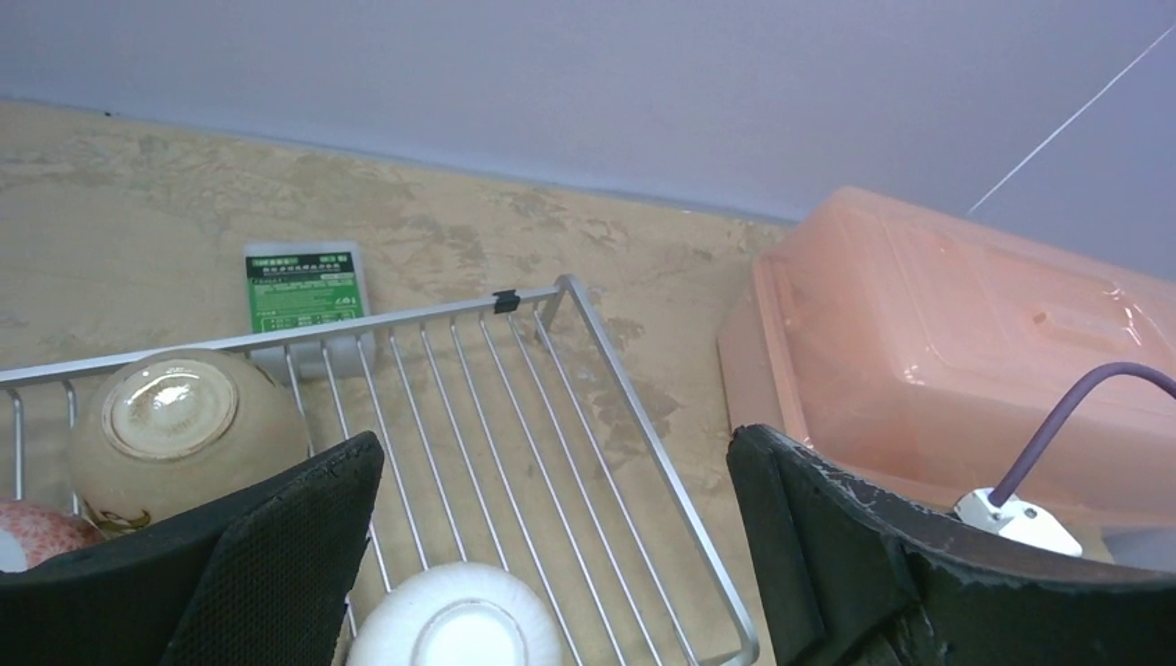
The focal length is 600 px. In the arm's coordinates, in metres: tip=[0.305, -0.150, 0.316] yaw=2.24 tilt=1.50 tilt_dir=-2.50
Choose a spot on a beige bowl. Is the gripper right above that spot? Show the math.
Beige bowl: at (180, 416)
Spot straight below the gripper: (454, 619)
Offset right in the picture ≈ -0.152 m
Offset up in the picture ≈ 0.085 m
Picture right, in the arm's axes = (cos(yaw), sin(yaw)) = (cos(2.24), sin(2.24)) = (-0.620, 0.784)
Picture up, in the arm's axes = (-sin(yaw), cos(yaw)) = (-0.784, -0.620)
Move = offset right × picture right + offset up × picture up = -0.152 × (-0.620, 0.784) + 0.085 × (-0.784, -0.620) = (0.028, -0.172) m
Target = tip + move = (0.305, -0.150) + (0.028, -0.172) = (0.333, -0.322) m
Distance to move = √(0.028² + (-0.172)²) = 0.174 m
Lined up (within 0.02 m)? 0.174 ≥ 0.02, so no
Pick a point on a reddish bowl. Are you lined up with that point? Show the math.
Reddish bowl: at (28, 534)
Spot straight below the gripper: (454, 619)
Offset right in the picture ≈ -0.196 m
Offset up in the picture ≈ 0.026 m
Picture right, in the arm's axes = (cos(yaw), sin(yaw)) = (cos(2.24), sin(2.24)) = (-0.620, 0.784)
Picture up, in the arm's axes = (-sin(yaw), cos(yaw)) = (-0.784, -0.620)
Move = offset right × picture right + offset up × picture up = -0.196 × (-0.620, 0.784) + 0.026 × (-0.784, -0.620) = (0.101, -0.170) m
Target = tip + move = (0.305, -0.150) + (0.101, -0.170) = (0.406, -0.320) m
Distance to move = √(0.101² + (-0.170)²) = 0.198 m
Lined up (within 0.02 m)? 0.198 ≥ 0.02, so no
